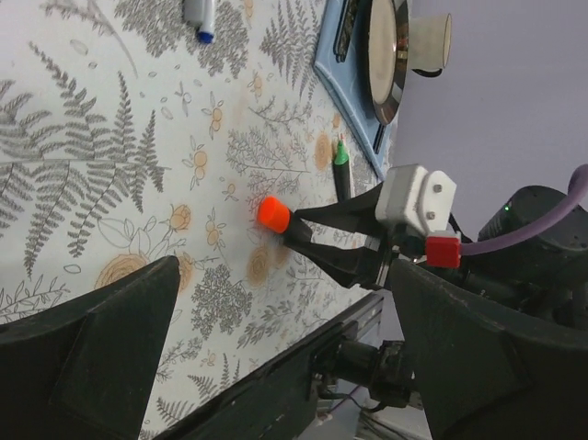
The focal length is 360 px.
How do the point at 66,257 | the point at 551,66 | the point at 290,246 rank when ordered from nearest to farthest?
1. the point at 66,257
2. the point at 290,246
3. the point at 551,66

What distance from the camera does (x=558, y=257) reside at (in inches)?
9.50

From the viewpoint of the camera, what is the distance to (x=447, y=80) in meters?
0.758

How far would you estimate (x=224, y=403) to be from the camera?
0.323 meters

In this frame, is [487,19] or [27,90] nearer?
[27,90]

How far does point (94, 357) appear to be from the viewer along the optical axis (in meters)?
0.085

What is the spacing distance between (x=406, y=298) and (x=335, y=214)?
0.212m

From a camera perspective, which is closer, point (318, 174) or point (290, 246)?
point (290, 246)

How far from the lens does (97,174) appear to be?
18.6cm

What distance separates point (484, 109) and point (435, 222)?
0.616 meters

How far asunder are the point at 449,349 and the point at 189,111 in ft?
0.684

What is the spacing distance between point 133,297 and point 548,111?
811 mm

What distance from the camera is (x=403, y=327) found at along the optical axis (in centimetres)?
13.4

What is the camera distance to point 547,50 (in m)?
0.683

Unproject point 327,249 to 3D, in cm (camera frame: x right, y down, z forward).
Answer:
(3.0, 2.7, 32.8)

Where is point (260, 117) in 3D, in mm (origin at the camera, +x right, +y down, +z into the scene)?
(-29, -89, 312)

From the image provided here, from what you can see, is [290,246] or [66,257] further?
[290,246]

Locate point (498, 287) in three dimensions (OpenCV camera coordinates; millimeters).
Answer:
(165, 54, 292)

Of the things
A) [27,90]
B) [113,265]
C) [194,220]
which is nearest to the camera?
[27,90]

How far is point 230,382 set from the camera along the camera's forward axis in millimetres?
322

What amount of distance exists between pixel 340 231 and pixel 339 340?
174 millimetres

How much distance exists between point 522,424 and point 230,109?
25.6cm

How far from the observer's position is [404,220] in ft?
0.749
